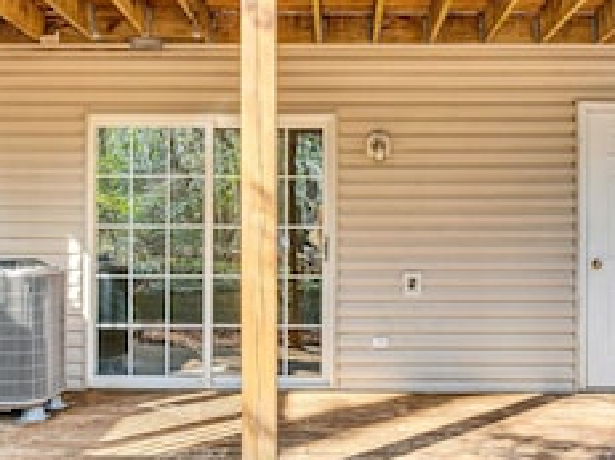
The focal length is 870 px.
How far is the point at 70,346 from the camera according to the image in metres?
6.06

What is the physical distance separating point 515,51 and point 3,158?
142 inches

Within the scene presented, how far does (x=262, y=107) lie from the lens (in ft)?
11.5

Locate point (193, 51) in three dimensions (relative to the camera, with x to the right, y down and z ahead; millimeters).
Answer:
(-792, -1231, 6033)

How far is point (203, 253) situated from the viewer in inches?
238

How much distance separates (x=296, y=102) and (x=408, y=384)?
2095 mm

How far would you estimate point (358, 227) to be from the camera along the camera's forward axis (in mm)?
6000

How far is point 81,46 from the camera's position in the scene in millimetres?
6023

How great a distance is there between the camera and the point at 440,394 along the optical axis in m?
5.89

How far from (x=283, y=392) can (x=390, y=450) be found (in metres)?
1.71

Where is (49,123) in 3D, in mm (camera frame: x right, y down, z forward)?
(-1793, -737, 6050)

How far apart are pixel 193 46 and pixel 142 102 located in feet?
1.71

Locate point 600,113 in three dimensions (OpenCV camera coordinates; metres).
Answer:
(2.02, -0.80, 5.99)

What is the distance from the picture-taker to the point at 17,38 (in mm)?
5938

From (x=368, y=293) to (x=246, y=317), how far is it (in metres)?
2.63

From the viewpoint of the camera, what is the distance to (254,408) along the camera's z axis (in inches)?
137

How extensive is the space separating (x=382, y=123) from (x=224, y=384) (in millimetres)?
2098

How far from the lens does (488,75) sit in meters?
6.00
